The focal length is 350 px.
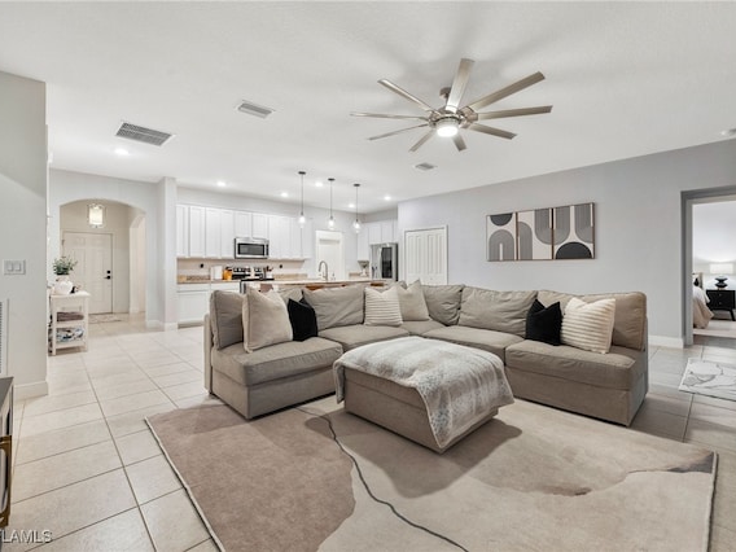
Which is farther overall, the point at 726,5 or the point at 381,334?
the point at 381,334

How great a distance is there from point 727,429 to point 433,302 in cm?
264

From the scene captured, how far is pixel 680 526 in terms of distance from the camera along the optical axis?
1467mm

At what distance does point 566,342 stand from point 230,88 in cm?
364

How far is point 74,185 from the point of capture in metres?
5.89

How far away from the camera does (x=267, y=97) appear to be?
130 inches

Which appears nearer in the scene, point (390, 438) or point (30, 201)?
point (390, 438)

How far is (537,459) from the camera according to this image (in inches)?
78.2

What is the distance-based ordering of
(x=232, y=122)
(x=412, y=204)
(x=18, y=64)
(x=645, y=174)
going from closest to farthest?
(x=18, y=64)
(x=232, y=122)
(x=645, y=174)
(x=412, y=204)

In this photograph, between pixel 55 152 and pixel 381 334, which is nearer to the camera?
pixel 381 334

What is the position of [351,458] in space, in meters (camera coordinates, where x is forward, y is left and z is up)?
(2.04, 0.09, -1.07)

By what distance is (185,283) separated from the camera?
6.75 metres

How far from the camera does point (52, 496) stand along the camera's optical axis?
1.77 metres

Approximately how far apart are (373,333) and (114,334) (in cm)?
505

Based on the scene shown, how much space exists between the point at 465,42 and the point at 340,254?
7.43 metres

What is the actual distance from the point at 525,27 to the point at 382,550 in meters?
3.05

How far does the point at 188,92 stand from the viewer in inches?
126

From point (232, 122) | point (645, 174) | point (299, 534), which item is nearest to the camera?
point (299, 534)

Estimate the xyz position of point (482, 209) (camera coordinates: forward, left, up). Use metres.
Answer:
(6.77, -2.26, 1.31)

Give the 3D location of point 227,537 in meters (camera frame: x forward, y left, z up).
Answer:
(1.47, 0.58, -1.09)

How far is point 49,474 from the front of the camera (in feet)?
6.43

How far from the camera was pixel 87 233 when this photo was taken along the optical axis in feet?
28.1

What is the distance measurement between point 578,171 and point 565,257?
138cm
